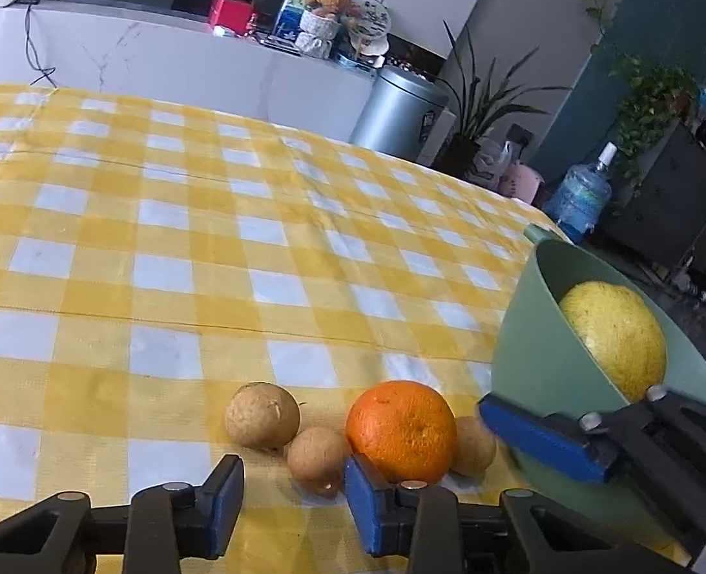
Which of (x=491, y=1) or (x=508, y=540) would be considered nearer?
(x=508, y=540)

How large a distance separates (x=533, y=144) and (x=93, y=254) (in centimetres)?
254.0

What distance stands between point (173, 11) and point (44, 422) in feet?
5.769

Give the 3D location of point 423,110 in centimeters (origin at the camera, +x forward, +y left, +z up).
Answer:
(151.0, -24.1, 58.5)

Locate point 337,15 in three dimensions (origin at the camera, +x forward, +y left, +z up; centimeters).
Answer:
(159.3, 2.8, 101.6)

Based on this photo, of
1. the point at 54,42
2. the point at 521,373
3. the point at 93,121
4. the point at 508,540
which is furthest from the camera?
the point at 54,42

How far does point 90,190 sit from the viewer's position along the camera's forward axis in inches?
9.99

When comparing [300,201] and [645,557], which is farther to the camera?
[300,201]

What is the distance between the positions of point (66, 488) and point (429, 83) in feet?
5.512

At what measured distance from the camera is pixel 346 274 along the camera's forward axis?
0.297m

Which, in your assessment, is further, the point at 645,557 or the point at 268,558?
the point at 268,558

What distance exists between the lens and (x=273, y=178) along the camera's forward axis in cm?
36.3

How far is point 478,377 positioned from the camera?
0.890 feet

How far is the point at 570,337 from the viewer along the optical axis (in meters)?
0.182

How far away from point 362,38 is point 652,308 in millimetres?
1700

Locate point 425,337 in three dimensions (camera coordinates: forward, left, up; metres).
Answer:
(0.280, -0.043, -0.029)

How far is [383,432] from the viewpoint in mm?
167

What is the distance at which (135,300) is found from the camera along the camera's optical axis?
0.662ft

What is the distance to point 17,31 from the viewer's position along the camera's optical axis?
106.4 cm

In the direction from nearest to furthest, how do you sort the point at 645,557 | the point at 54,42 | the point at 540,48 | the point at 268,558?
the point at 645,557 < the point at 268,558 < the point at 54,42 < the point at 540,48

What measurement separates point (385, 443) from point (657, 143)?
2.842 m

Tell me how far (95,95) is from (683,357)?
522 mm

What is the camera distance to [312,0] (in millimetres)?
1550
